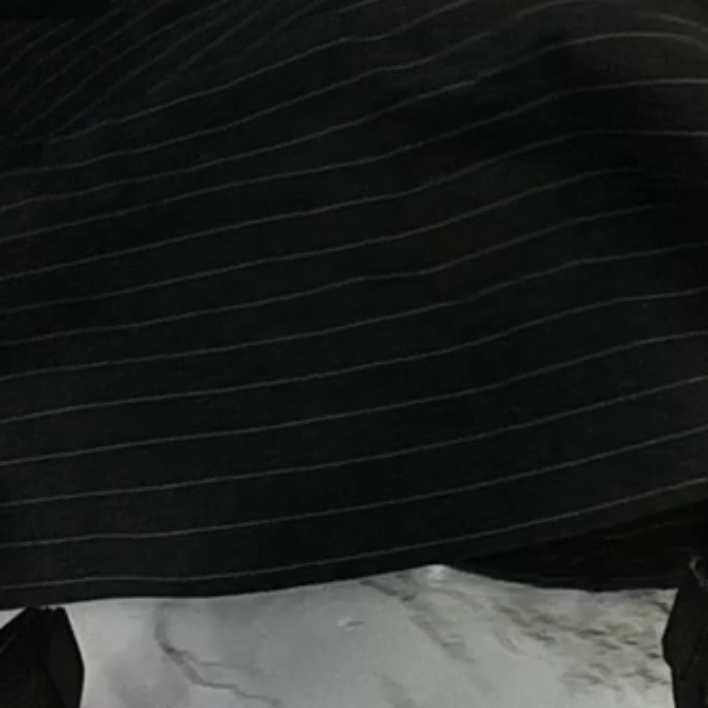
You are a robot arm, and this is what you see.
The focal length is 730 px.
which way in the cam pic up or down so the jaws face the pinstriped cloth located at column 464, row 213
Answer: Up.
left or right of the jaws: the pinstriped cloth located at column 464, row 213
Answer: Right.
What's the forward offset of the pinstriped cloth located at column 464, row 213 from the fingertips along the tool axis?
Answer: 0.118 m.
